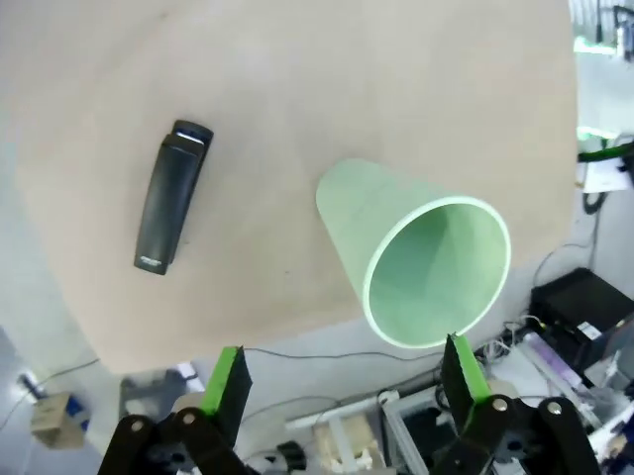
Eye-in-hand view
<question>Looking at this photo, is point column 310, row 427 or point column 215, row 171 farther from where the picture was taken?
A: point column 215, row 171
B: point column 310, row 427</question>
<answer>B</answer>
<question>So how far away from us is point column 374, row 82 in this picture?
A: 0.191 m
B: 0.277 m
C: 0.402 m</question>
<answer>B</answer>
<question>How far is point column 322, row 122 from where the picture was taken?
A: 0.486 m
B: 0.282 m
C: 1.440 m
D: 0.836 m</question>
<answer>B</answer>
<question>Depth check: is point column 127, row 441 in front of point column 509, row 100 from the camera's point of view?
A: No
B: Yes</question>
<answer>B</answer>
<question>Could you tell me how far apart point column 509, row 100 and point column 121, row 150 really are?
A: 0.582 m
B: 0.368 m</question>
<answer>B</answer>
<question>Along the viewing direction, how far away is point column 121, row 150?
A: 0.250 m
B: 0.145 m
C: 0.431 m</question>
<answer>A</answer>
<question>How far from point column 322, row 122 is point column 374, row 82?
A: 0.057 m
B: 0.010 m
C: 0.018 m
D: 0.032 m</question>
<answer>A</answer>
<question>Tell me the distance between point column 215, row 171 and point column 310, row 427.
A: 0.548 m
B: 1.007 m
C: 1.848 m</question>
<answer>C</answer>
